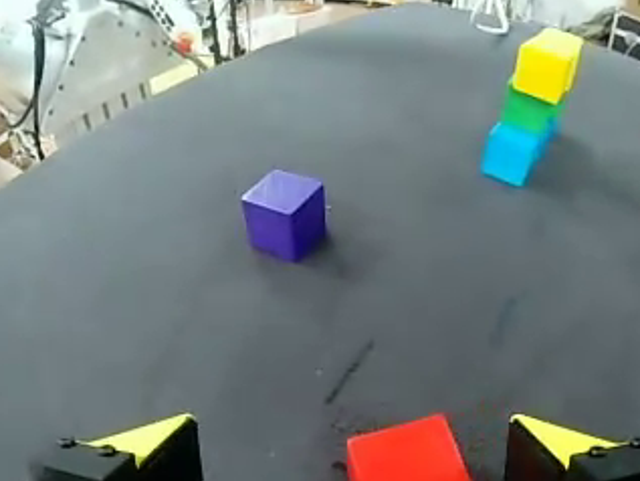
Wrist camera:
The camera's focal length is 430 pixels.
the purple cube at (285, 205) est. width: 3.8 centimeters
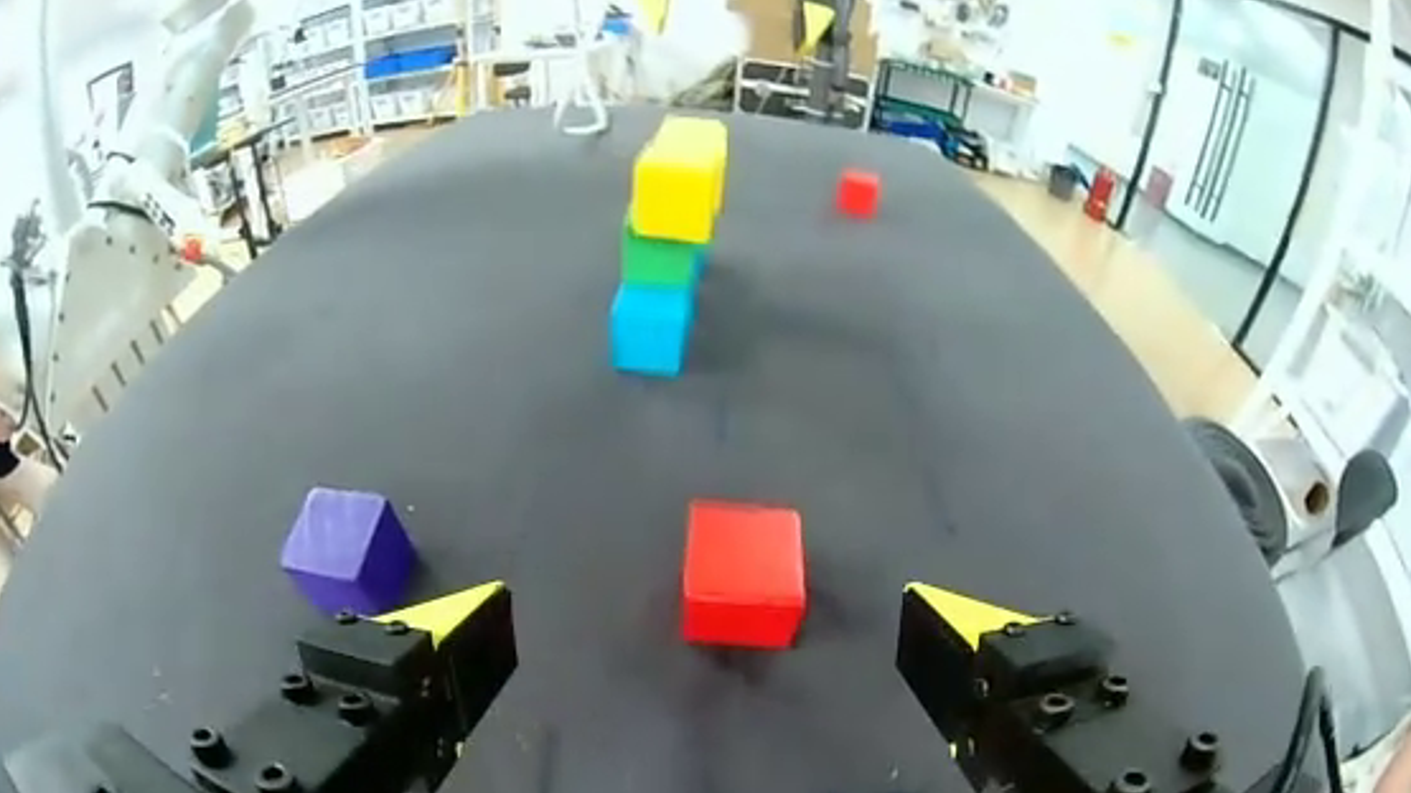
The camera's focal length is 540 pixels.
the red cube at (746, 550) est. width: 2.9 centimeters
